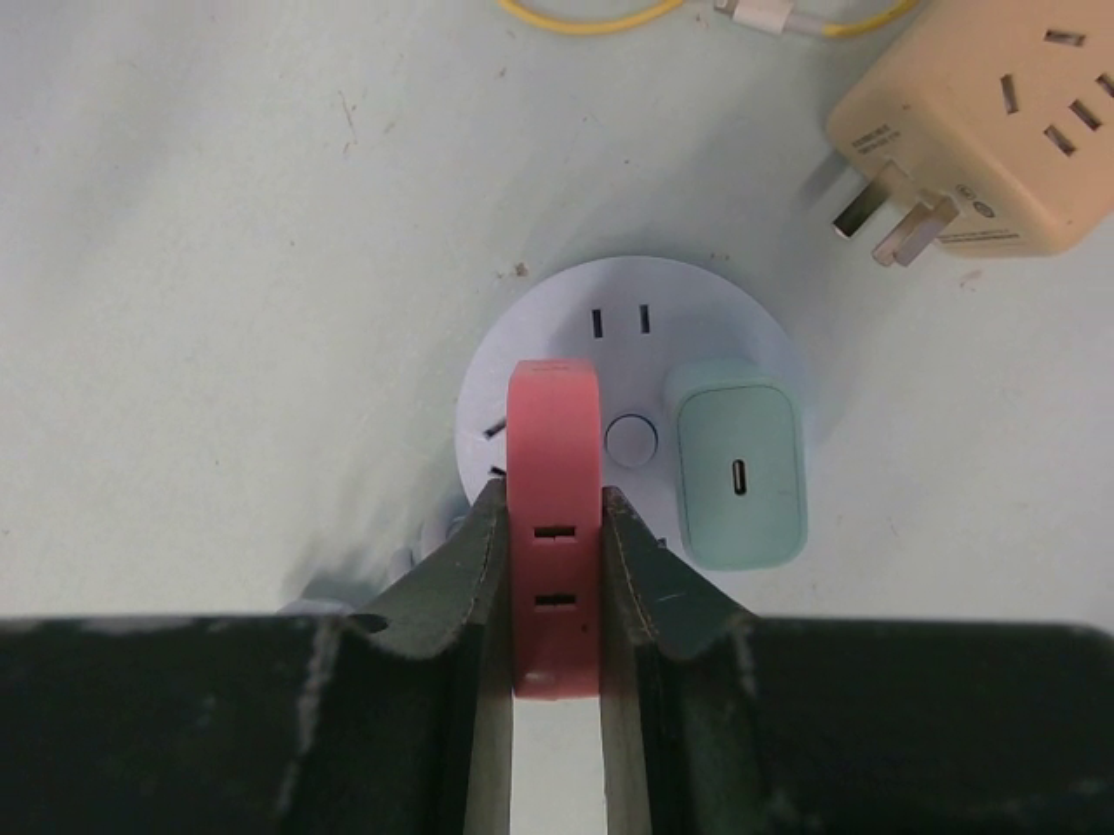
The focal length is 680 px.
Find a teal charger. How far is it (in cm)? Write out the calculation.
Position in the image: (737, 418)
Opposite edges: (679, 471), (802, 456)
Apparent size = sqrt((802 - 679)**2 + (471 - 456)**2) = 124 px
Real size ~ 2.6 cm
Distance = focal length * real size / apparent size = 680 * 2.6 / 124 = 14.3 cm
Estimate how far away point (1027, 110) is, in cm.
13.8
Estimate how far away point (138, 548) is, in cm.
24.4
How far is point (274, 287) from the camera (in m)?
0.219
